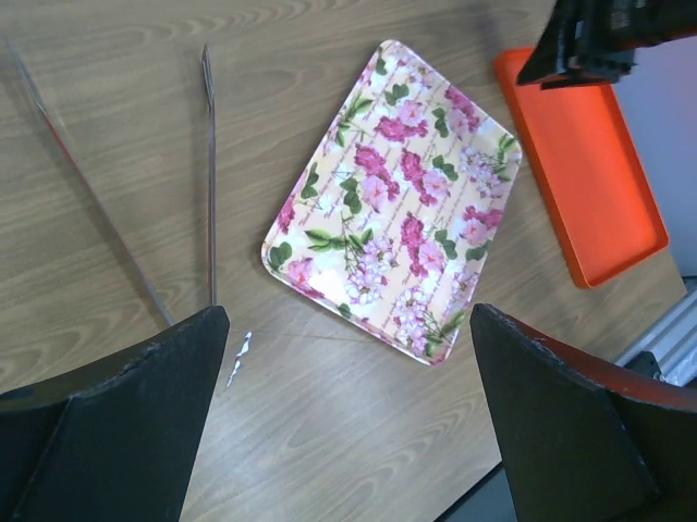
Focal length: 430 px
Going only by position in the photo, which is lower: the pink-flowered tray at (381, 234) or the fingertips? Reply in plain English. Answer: In the photo, the fingertips appear lower than the pink-flowered tray at (381, 234).
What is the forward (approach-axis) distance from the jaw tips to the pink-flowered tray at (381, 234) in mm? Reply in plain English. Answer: Around 216 millimeters to go.
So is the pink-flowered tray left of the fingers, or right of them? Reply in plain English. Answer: Right, no doubt.
